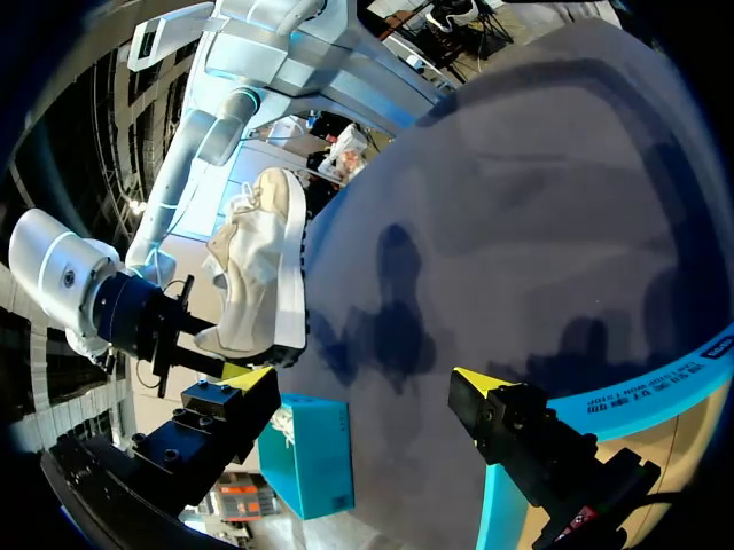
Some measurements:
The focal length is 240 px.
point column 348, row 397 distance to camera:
52.2 centimetres
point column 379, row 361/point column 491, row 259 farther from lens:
point column 379, row 361
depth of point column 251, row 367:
23.2 centimetres
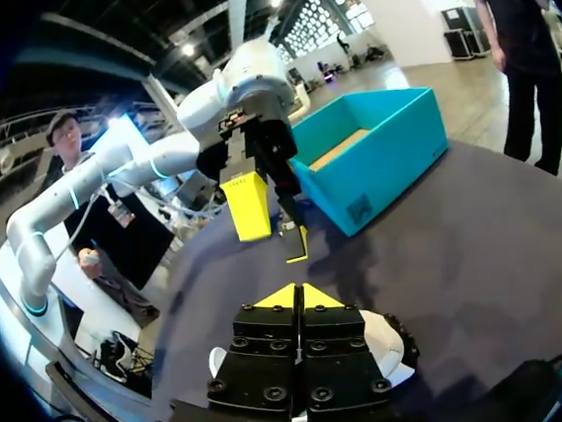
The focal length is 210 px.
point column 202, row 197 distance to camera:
264.7 centimetres
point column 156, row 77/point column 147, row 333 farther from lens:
point column 156, row 77
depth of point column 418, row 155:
31.0 centimetres
